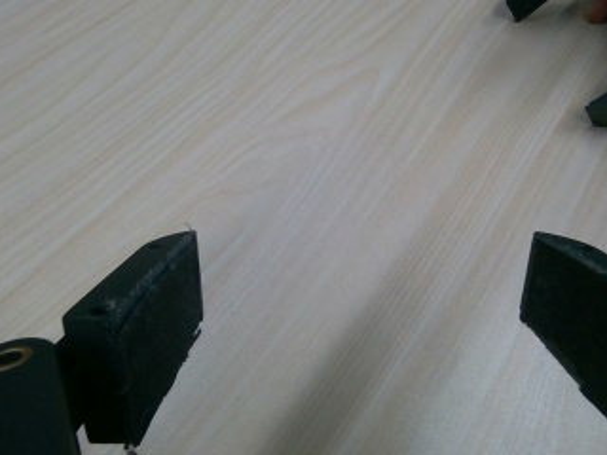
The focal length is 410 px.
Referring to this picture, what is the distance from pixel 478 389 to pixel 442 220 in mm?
75

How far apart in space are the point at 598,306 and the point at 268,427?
122 millimetres

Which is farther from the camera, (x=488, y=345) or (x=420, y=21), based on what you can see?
(x=420, y=21)

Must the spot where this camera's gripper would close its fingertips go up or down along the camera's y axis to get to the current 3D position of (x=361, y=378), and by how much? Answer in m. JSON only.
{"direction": "down", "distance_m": 0.052}

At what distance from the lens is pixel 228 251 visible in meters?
0.188

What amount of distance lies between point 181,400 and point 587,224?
0.646 ft

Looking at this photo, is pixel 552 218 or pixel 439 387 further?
pixel 552 218

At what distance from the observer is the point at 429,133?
21.8 cm

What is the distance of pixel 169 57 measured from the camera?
0.824ft

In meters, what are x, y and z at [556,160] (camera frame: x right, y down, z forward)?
(0.132, -0.035, 0.207)

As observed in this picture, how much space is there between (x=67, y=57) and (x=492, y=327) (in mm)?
276

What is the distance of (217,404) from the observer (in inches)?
6.23

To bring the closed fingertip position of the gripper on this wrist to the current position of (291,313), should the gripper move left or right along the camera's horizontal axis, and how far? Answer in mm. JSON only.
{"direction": "left", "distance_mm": 21}

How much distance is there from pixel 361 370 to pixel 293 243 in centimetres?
6.3

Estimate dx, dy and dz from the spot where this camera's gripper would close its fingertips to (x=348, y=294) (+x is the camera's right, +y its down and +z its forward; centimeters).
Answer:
(0.3, 2.1, 6.4)

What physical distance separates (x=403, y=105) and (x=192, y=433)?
0.621 feet

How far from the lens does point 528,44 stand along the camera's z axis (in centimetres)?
25.1

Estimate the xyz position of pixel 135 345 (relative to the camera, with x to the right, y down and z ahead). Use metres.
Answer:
(-0.028, 0.020, 0.070)

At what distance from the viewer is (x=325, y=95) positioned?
0.763ft

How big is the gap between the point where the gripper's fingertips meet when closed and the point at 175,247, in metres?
0.050

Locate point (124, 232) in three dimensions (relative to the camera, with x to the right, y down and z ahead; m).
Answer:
(-0.083, 0.002, 0.195)

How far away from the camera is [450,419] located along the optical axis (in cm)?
15.2

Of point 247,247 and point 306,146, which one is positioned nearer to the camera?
point 247,247

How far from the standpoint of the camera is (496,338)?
0.166 m

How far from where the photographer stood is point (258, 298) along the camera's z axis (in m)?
0.178

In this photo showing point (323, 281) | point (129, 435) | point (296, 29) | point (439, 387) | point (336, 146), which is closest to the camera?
point (129, 435)

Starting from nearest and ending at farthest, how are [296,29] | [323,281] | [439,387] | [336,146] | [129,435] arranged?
[129,435], [439,387], [323,281], [336,146], [296,29]
